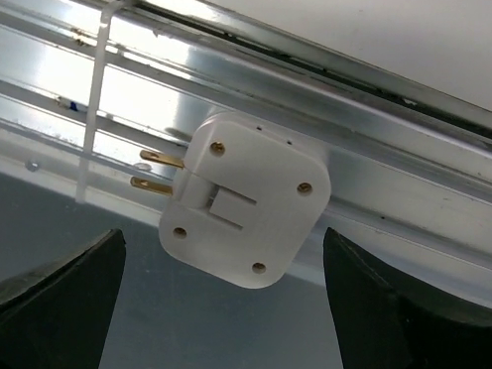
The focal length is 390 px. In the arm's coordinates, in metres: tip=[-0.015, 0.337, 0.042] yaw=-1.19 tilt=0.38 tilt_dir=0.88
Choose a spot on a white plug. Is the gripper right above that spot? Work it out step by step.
White plug: pixel (253, 189)
Spot straight below the gripper: (226, 228)
Gap right in the picture ≈ 0.009 m
Gap up in the picture ≈ 0.017 m
Picture right, in the arm's axes = (cos(yaw), sin(yaw)) = (cos(-1.19), sin(-1.19)) = (0.372, -0.928)
Picture up, in the arm's axes = (-sin(yaw), cos(yaw)) = (0.928, 0.372)
Move = gap right · picture right + gap up · picture up = 0.009 · (0.372, -0.928) + 0.017 · (0.928, 0.372) = (0.019, -0.002) m
Goal = tip + move = (-0.015, 0.337) + (0.019, -0.002) = (0.004, 0.335) m
Length of the move = √(0.019² + (-0.002)²) = 0.019 m
Lined up (within 0.02 m)? 0.019 < 0.02, so yes
